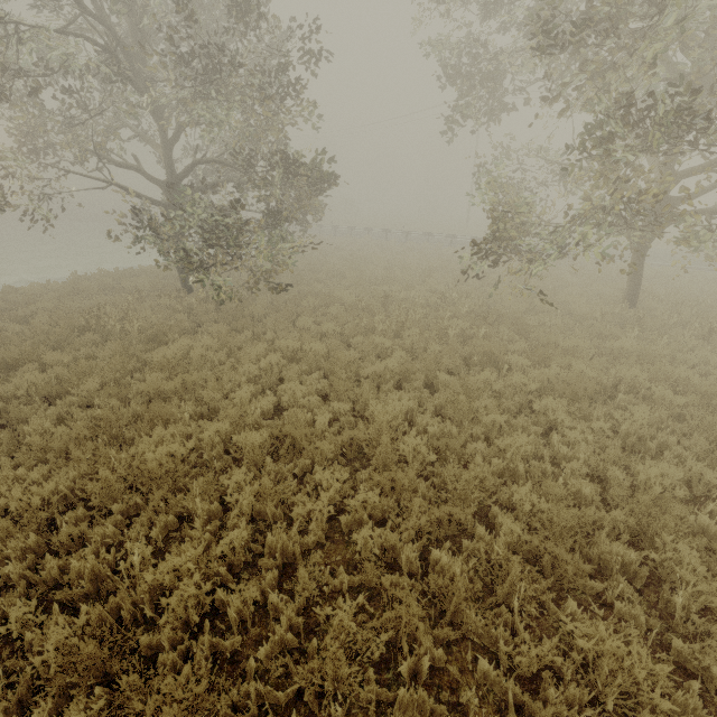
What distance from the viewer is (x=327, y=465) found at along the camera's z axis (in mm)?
5535

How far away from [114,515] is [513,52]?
47.6 ft

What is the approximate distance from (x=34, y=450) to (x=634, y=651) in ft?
25.6

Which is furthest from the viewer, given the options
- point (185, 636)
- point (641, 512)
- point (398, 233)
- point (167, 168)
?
point (398, 233)

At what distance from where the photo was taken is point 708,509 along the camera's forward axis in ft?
15.3

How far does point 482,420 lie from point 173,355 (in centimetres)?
699

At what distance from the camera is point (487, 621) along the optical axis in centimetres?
340

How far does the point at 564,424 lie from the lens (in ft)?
20.5

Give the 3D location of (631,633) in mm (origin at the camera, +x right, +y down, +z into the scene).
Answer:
(2623, 2645, 3447)

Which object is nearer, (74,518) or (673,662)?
(673,662)

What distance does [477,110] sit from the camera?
12805 mm

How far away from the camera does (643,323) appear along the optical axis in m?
10.6

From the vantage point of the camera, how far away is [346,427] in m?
6.37

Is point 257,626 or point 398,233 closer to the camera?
point 257,626

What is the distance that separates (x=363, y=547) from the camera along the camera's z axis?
4254mm

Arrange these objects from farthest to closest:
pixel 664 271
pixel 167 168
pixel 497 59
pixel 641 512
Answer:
pixel 664 271
pixel 167 168
pixel 497 59
pixel 641 512

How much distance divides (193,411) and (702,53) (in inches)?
540

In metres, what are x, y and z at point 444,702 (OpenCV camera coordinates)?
(0.74, 2.97, 3.09)

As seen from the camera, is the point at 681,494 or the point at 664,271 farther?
the point at 664,271

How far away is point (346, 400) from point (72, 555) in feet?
14.7

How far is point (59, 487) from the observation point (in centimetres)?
498

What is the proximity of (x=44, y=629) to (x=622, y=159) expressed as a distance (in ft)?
33.3
